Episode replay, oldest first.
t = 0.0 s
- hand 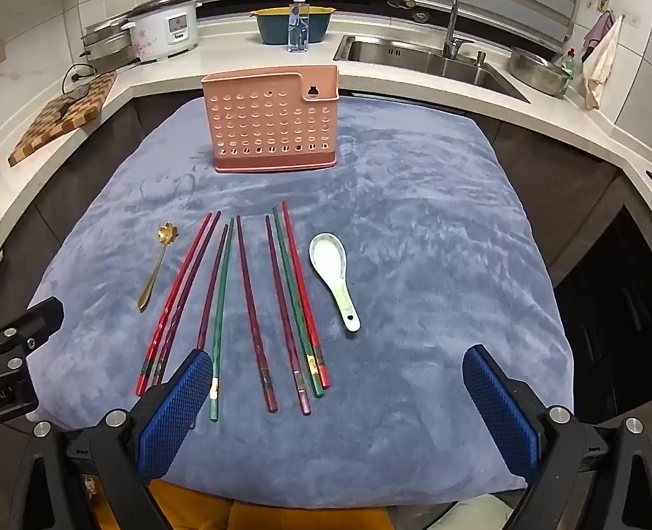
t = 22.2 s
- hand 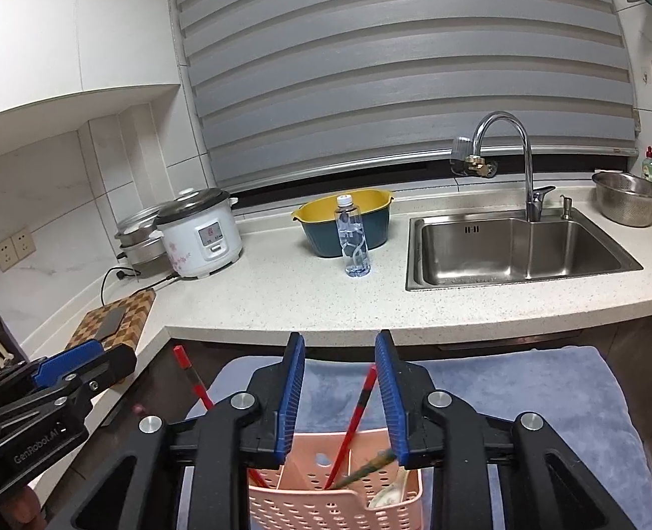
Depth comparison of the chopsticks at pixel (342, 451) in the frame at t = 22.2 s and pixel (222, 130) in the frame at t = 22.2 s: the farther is pixel (222, 130) in the frame at t = 22.2 s.
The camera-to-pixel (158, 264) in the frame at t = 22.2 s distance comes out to 100 centimeters.
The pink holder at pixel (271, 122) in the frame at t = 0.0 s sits 39 centimeters from the camera.
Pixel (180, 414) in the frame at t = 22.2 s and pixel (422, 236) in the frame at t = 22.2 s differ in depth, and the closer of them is pixel (180, 414) in the frame at t = 22.2 s.
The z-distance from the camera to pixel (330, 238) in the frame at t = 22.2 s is 78 centimeters.
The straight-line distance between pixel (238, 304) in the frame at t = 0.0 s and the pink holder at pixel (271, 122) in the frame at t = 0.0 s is 25 centimeters.
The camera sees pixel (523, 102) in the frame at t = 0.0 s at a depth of 66 centimeters.
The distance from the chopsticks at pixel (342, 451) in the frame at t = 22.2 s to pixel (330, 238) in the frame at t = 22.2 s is 58 centimeters.
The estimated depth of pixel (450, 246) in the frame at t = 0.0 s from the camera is 36 centimeters.
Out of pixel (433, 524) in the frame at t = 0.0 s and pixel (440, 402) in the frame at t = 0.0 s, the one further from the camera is pixel (433, 524) in the frame at t = 0.0 s.
